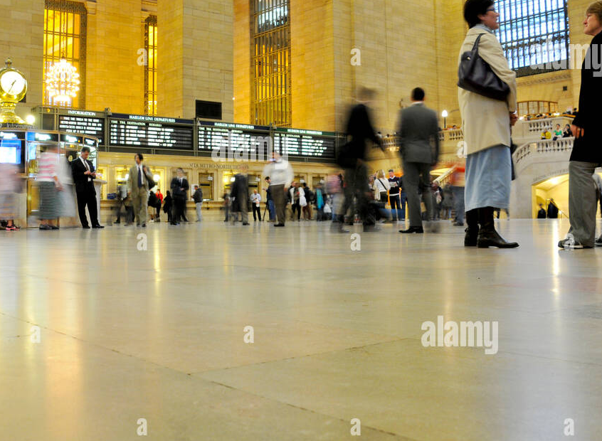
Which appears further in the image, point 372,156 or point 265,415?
point 372,156

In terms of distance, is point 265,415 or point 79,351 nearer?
point 265,415

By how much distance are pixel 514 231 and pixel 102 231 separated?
6032mm

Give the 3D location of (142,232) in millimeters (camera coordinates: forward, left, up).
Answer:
(9450, 2388, -178)

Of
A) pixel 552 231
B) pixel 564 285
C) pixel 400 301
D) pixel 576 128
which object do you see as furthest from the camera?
pixel 552 231

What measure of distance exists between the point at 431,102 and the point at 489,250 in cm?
2483

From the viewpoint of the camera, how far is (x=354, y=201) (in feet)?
29.7

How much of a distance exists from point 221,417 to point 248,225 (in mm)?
12959

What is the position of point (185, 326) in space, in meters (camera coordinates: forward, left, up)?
(1.68, 0.31, -0.28)

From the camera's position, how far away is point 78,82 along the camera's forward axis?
22397 mm

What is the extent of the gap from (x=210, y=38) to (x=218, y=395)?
20809 millimetres

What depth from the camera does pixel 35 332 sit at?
1567 millimetres

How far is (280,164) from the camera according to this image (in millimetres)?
11023

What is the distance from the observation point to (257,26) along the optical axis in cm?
3033

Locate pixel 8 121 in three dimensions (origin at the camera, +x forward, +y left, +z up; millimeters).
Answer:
(11842, 5662, 1904)

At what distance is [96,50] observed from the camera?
24.6 meters

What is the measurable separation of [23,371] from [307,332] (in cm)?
70

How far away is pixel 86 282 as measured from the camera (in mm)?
2719

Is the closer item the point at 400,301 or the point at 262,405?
the point at 262,405

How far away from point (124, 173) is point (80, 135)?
6419mm

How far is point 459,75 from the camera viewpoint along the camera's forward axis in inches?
202

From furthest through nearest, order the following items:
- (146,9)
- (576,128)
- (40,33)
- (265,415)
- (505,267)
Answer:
(146,9) → (40,33) → (576,128) → (505,267) → (265,415)

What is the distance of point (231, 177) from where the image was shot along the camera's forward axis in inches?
814
